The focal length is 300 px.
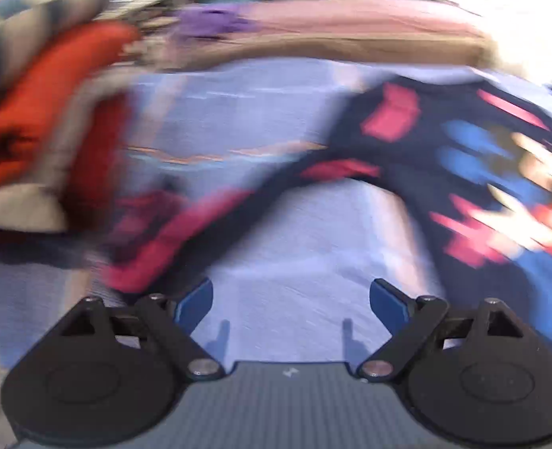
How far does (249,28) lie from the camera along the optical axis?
2.613ft

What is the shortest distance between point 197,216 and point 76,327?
0.727ft

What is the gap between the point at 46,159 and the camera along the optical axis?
0.17 m

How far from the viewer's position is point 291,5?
3.250ft

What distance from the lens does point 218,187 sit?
0.34 metres

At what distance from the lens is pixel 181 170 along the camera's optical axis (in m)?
0.37

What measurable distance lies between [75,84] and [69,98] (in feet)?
0.05

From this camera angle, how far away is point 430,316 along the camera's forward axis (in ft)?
0.26

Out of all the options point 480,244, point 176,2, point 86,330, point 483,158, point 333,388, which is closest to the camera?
point 333,388

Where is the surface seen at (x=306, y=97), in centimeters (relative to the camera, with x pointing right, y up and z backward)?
(4.8, 20.3, -44.1)

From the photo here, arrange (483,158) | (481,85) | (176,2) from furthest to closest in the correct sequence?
(176,2) → (481,85) → (483,158)

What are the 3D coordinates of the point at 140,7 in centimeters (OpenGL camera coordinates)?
(-147.2, 223.8, -223.0)

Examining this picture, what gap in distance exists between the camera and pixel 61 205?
20.8cm

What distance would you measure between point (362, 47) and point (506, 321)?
95.7 cm

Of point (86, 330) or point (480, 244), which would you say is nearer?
point (86, 330)

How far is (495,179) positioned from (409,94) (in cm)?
20.0

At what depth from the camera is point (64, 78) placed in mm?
176

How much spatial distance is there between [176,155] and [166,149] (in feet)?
0.06

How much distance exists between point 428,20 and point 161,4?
3180 mm

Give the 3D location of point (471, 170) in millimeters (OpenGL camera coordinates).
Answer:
(240, 64, -302)

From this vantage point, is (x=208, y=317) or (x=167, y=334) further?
(x=208, y=317)

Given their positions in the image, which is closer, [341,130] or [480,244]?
[480,244]

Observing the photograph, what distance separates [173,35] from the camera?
0.83m
